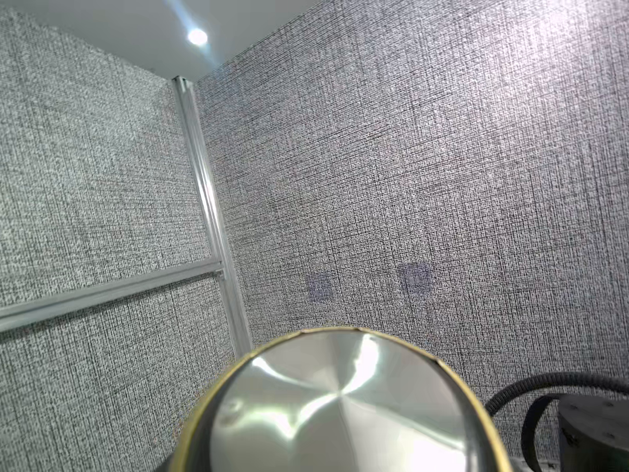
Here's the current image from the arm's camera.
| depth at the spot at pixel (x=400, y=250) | 56.5 cm |
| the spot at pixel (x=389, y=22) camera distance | 53.2 cm |
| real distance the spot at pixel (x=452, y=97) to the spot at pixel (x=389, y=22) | 19.6 cm |
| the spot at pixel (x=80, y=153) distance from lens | 53.5 cm |
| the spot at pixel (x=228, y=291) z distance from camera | 74.6 cm |
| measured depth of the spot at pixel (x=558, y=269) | 45.0 cm |
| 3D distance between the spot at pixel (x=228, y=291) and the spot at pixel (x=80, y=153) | 41.5 cm |
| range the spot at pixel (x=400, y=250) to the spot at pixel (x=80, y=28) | 76.4 cm |
